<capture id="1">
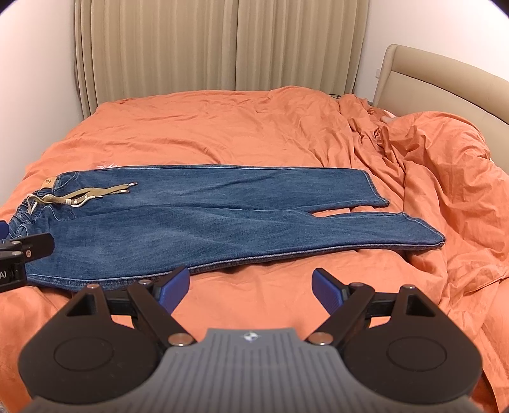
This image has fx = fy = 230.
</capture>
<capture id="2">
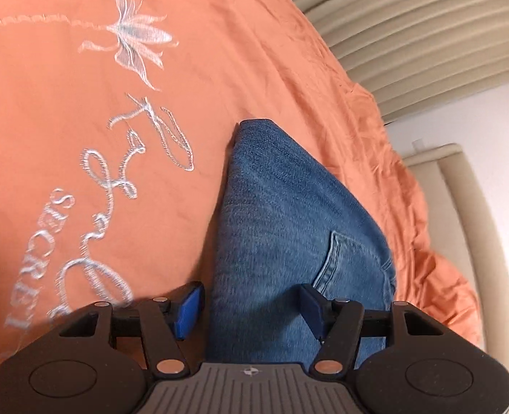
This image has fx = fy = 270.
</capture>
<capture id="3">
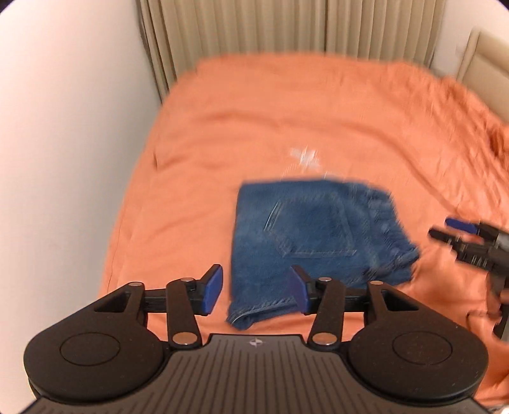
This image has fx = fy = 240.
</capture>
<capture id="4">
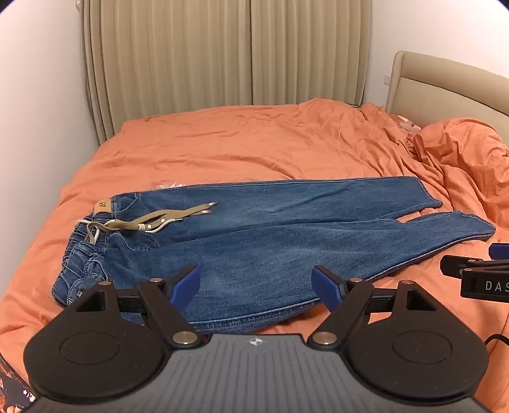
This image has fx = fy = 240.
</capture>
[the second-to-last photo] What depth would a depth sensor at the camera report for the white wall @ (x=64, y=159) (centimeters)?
65 cm

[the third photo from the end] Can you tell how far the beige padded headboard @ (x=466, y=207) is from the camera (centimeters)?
129 cm

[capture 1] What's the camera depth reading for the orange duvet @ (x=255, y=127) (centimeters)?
83 cm

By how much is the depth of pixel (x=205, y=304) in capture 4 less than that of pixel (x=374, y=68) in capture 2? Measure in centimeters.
125 cm

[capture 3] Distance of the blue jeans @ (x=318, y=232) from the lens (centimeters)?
39 cm

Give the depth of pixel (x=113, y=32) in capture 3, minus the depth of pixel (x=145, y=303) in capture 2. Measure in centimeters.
75 cm

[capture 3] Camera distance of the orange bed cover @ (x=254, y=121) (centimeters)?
63 cm

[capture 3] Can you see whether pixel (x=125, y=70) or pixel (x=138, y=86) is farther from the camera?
Pixel (x=138, y=86)

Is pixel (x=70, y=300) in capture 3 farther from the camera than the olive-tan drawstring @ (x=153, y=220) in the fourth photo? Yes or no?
Yes

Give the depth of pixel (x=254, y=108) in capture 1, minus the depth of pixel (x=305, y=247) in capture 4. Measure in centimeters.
66 cm

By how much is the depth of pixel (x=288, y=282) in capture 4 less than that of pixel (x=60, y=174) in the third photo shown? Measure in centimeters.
32 cm

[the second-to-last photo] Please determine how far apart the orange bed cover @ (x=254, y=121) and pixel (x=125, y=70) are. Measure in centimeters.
106 cm

